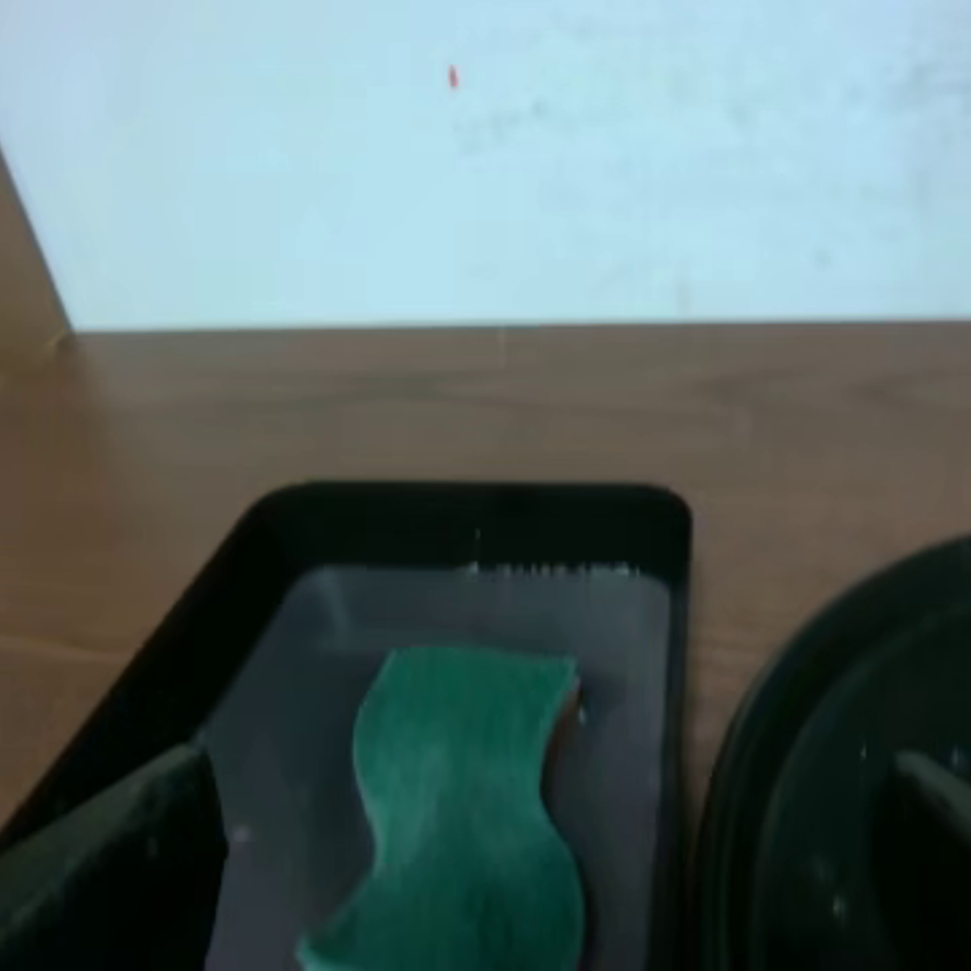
Question: left shift needed to align gripper with the sponge @ x=465, y=904? (yes/no)
Answer: Yes

Question: In this camera frame, is the sponge @ x=465, y=904 above or below where the gripper is pointing, i.e. should it move up or down?
Answer: Down

Question: For the small rectangular tray @ x=362, y=567, what's the left/right correction for the gripper?
Answer: Left by 3.3 inches

Question: How much more forward travel do the fingers need to be level with the small rectangular tray @ x=362, y=567?
Answer: Approx. 10.7 inches

Question: Compute the distance along the gripper's forward axis from the finger tips to the sponge @ x=465, y=904.
Answer: Approx. 3.2 inches

